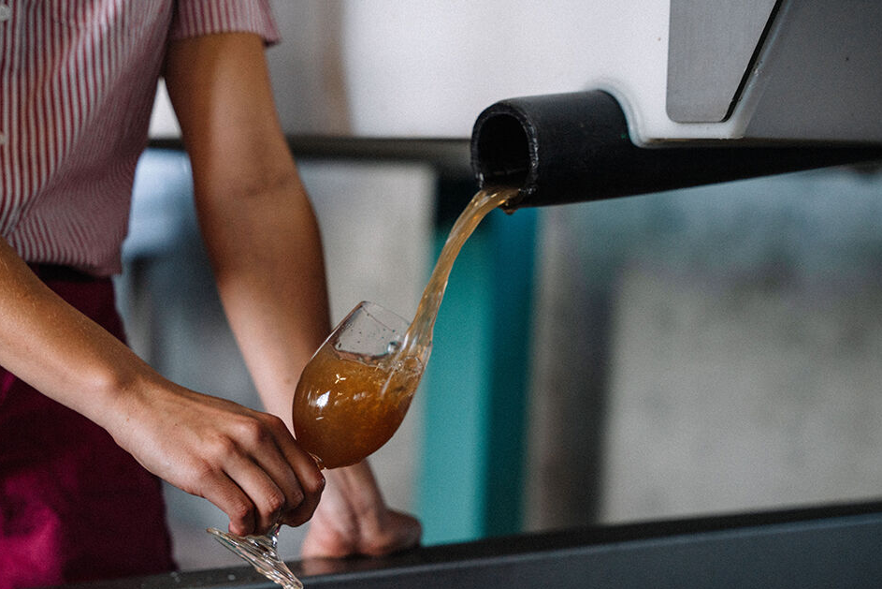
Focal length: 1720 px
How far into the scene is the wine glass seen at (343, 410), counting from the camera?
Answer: ~1.07 m
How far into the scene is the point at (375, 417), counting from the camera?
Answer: ~1.07 m
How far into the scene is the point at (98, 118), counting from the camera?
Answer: ~1.32 m
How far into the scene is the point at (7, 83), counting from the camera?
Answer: ~1.29 m
